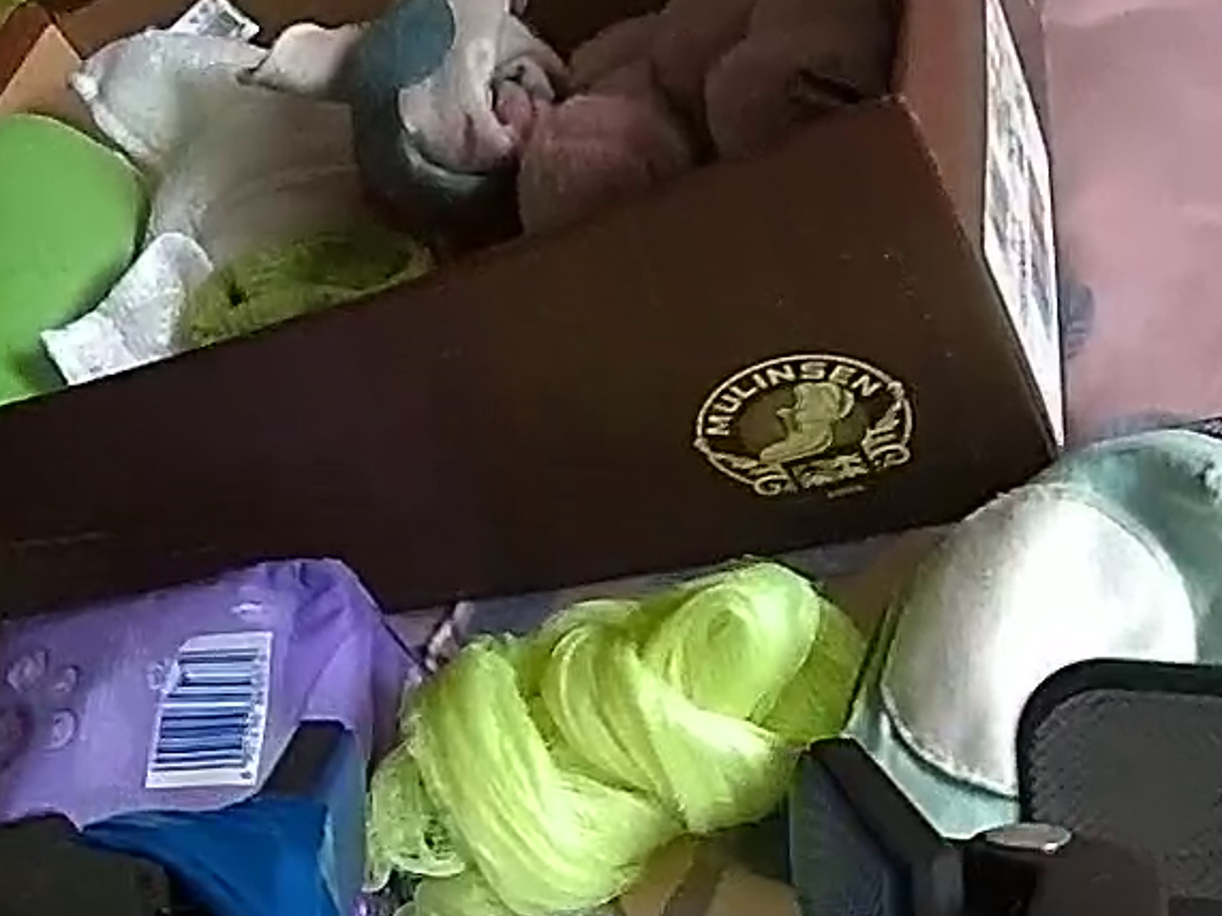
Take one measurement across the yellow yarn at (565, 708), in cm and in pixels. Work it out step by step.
Real size ≈ 5.1 cm
Opposite edges: (503, 638), (677, 835)
Size in pixels = √((677 − 503)² + (835 − 638)²) = 263 px
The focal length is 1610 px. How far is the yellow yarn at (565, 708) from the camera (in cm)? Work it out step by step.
Distance from the camera = focal length × real size ÷ size in pixels = 1610 × 5.1 ÷ 263 = 31.2 cm
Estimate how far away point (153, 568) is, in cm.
37.9
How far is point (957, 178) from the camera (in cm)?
27.6
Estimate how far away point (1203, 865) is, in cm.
16.0
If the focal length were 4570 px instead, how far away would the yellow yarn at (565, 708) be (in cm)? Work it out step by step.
Distance from the camera = focal length × real size ÷ size in pixels = 4570 × 5.1 ÷ 263 = 88.6 cm
